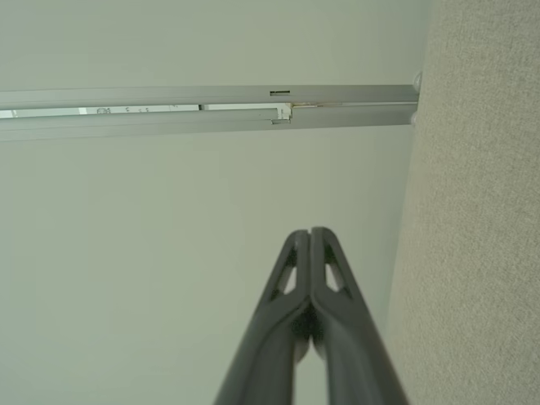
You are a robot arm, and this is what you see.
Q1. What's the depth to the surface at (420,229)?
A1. Maybe 0.399 m.

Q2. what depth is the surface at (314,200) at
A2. Roughly 0.757 m.

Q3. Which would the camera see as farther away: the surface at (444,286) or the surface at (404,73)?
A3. I'd go with the surface at (404,73).

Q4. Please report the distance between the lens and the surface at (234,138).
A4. 0.701 m.

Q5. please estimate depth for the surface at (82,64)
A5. Maybe 0.660 m.

